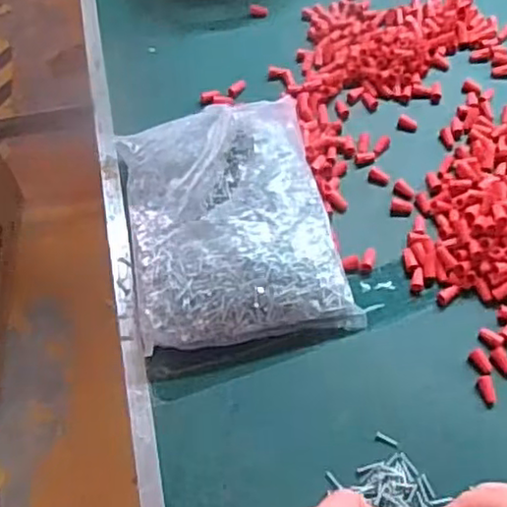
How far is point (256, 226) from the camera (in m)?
0.626
